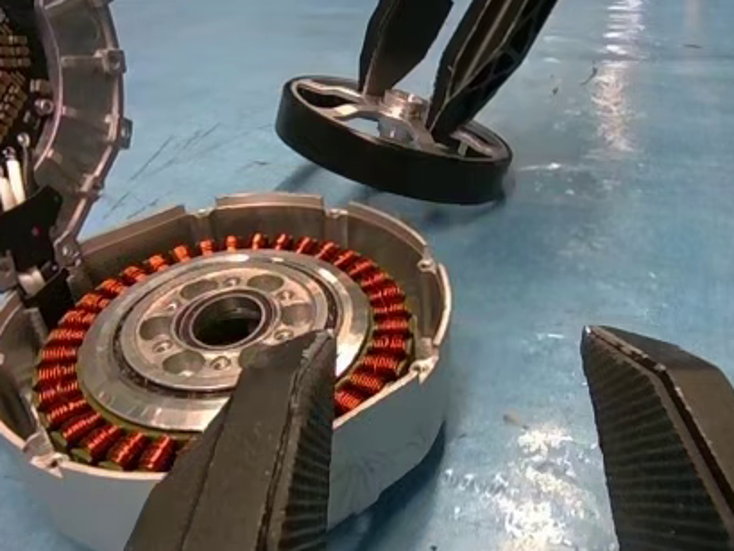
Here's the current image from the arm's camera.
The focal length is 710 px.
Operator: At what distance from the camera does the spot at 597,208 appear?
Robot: The estimated depth of the spot at 597,208 from the camera is 9.5 inches.
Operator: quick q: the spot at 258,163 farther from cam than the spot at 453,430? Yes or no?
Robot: yes
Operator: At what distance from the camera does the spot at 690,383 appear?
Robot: The range from the camera to the spot at 690,383 is 3.0 inches.
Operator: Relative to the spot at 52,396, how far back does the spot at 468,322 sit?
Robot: Relative to the camera, the spot at 468,322 is deeper than the spot at 52,396 by 2.1 inches.
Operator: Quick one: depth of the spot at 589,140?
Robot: In this image, the depth of the spot at 589,140 is roughly 11.5 inches.
